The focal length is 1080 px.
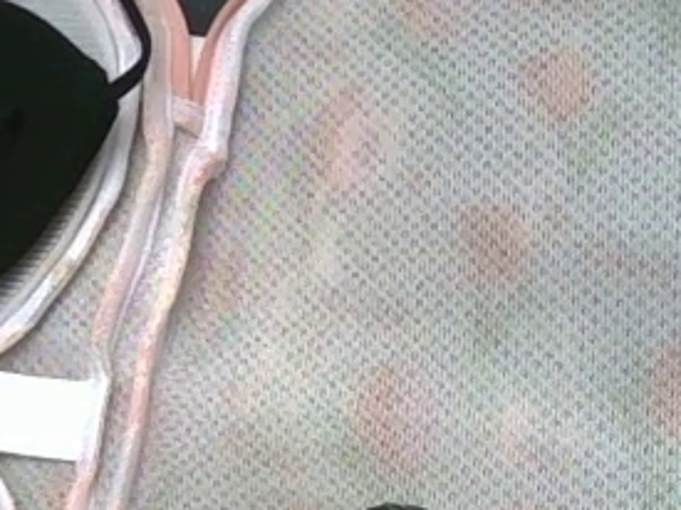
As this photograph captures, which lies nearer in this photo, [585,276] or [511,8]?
[585,276]

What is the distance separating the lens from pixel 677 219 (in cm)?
28.4

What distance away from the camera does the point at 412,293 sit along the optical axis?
29.2cm

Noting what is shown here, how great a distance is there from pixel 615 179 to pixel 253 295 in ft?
0.31

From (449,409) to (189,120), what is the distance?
0.11 meters

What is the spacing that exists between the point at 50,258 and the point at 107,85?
0.05 m

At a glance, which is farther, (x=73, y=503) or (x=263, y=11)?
(x=263, y=11)

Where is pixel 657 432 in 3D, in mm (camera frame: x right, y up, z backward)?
(71, -42, -265)

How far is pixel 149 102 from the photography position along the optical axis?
307 mm

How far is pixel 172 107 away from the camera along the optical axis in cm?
30.8

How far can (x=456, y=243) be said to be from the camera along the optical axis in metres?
0.29

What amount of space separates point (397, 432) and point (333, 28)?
0.12 metres

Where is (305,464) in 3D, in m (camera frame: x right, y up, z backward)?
(-0.009, -0.054, -0.278)

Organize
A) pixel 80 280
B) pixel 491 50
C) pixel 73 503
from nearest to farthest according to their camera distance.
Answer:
1. pixel 73 503
2. pixel 80 280
3. pixel 491 50

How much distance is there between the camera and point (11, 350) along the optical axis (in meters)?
0.29

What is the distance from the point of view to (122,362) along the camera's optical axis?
0.938 feet

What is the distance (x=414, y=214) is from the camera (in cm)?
30.1

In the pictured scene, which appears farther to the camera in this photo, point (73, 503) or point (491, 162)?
point (491, 162)

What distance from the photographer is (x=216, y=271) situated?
306 mm

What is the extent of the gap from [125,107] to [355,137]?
0.07 metres

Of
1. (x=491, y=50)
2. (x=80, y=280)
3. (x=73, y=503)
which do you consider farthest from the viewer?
(x=491, y=50)

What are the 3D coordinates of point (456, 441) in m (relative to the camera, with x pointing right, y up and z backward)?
(0.028, -0.046, -0.273)
